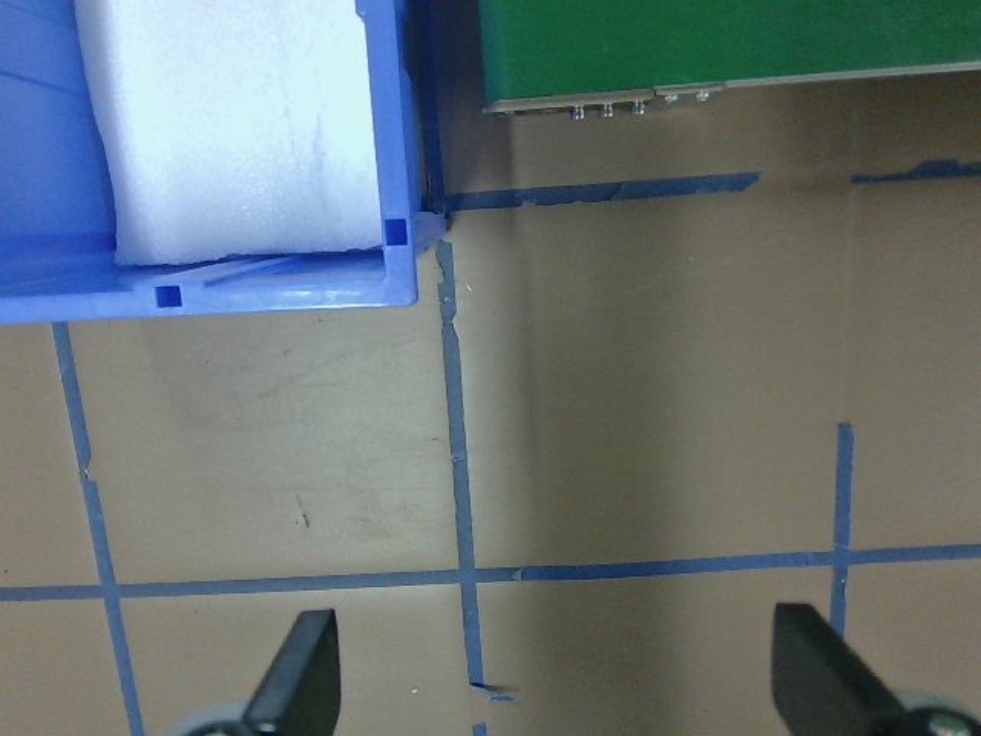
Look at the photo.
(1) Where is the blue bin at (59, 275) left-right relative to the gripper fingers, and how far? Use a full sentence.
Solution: To be in line with the blue bin, the fingertips should slide 23.2 cm left.
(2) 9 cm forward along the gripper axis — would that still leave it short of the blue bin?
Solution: yep
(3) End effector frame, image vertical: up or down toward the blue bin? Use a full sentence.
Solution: Going by the hand-eye camera, the hand must shift toward the blue bin up.
